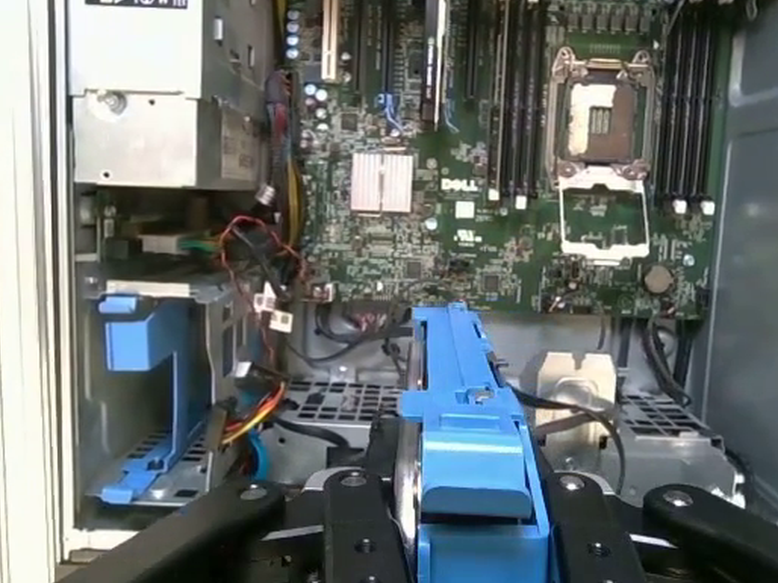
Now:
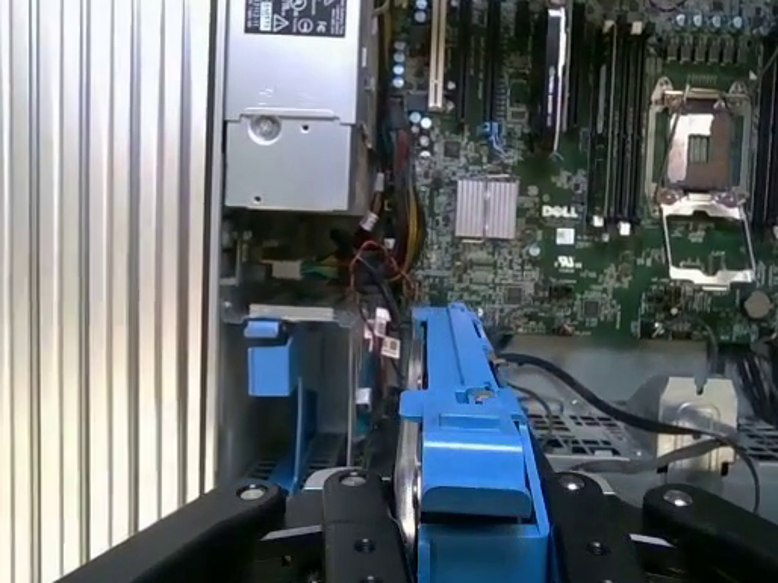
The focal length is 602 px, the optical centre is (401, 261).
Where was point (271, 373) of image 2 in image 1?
[131, 348]
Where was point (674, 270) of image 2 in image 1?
[567, 244]
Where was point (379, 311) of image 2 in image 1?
[266, 285]
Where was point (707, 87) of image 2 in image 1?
[610, 56]
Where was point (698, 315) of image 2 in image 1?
[599, 290]
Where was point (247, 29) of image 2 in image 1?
[87, 1]
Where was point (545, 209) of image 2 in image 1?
[444, 182]
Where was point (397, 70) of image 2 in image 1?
[291, 41]
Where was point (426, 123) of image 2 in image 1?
[321, 95]
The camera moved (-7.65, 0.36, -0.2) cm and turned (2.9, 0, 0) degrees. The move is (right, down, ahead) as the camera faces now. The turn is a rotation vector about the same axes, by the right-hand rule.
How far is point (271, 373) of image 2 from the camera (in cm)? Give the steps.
In image 1: (131, 348)
Lens distortion: small
Corrected for the turn = (131, 348) rotated by (-2.9, 0, 0) degrees = (129, 379)
Parallax in x = 129 − 271 = -142 px
Pixels from centre = 129 − 401 = -272 px
Depth = (focal length × move right − pixels from centre × move ahead) / parallax = (602 × (-7.65) − (-272) × (-0.2)) / (-142) = (-4605.3 − 54.4) / (-142) = -4659.7 / (-142) = 32.8 cm
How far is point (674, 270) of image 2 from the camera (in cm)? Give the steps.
In image 1: (567, 244)
Lens distortion: small
Corrected for the turn = (567, 244) rotated by (-2.9, 0, 0) degrees = (567, 274)
Parallax in x = 567 − 674 = -107 px
Pixels from centre = 567 − 401 = 166 px
Depth = (focal length × move right − pixels from centre × move ahead) / parallax = (602 × (-7.65) − 166 × (-0.2)) / (-107) = (-4605.3 − (-33.2)) / (-107) = -4572.1 / (-107) = 42.7 cm
